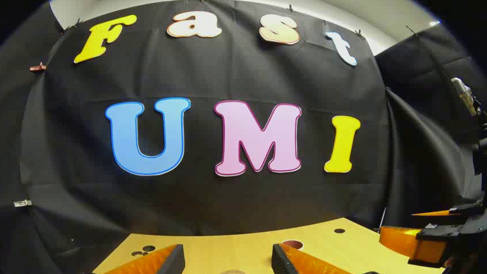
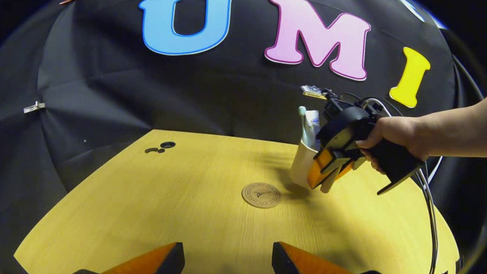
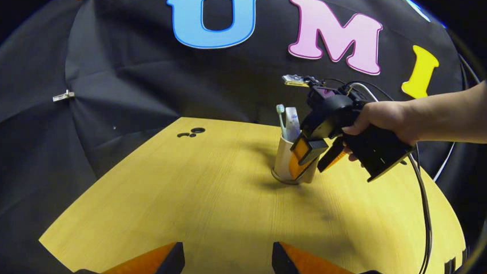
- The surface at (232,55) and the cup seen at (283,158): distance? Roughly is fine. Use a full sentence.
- The segment joining the surface at (232,55) and the cup seen at (283,158) has a length of 43 cm.
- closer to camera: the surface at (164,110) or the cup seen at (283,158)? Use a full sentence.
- Between the surface at (164,110) and the cup seen at (283,158), the one more in the foreground is the cup seen at (283,158).
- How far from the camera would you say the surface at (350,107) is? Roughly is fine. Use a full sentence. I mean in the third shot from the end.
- The surface at (350,107) sits 80 cm from the camera.
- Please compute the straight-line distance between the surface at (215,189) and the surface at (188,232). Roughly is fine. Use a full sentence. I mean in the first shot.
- Taking depth into account, the surface at (215,189) and the surface at (188,232) are 26 cm apart.
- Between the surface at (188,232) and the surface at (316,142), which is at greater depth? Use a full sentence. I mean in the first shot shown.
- Comparing how far the surface at (188,232) and the surface at (316,142) are from the camera, the farther is the surface at (316,142).
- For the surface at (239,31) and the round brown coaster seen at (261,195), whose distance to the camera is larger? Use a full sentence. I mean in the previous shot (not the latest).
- Of the surface at (239,31) and the round brown coaster seen at (261,195), the more remote from the camera is the surface at (239,31).
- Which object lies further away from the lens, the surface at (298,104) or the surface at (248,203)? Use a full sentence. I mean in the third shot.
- Of the surface at (298,104) and the surface at (248,203), the one farther from the camera is the surface at (298,104).
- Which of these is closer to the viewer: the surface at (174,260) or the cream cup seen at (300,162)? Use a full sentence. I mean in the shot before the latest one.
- Between the surface at (174,260) and the cream cup seen at (300,162), the one closer to the camera is the surface at (174,260).
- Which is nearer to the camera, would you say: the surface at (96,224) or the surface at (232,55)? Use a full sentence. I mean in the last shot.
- Of the two, the surface at (96,224) and the surface at (232,55), the one nearest the camera is the surface at (96,224).
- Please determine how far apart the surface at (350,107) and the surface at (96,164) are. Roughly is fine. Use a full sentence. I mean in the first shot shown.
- The real-world distance between the surface at (350,107) and the surface at (96,164) is approximately 116 cm.
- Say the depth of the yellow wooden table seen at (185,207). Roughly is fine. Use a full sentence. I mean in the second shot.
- Along the camera's viewing axis, the yellow wooden table seen at (185,207) is 31 cm out.
